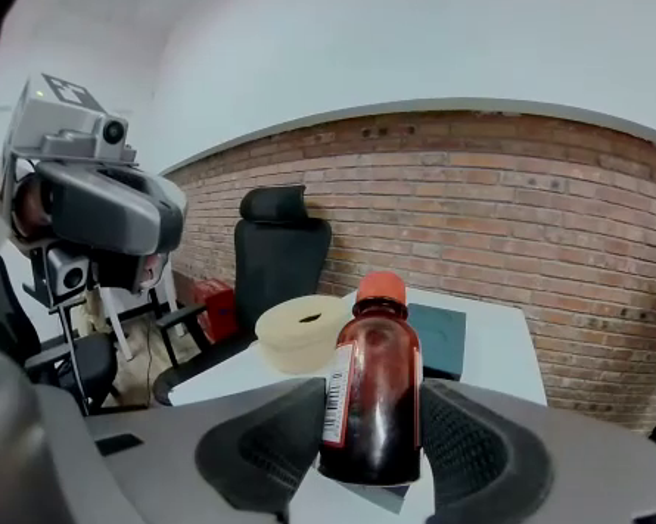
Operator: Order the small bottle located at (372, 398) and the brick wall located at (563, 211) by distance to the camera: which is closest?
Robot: the small bottle
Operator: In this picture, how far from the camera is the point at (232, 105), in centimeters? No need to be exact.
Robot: roughly 113 centimeters
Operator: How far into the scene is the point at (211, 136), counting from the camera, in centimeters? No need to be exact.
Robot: roughly 129 centimeters
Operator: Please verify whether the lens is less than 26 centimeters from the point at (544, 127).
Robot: no
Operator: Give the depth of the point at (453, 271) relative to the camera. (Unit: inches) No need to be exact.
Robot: roughly 30 inches
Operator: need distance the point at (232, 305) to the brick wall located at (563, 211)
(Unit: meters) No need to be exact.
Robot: roughly 1.82 meters
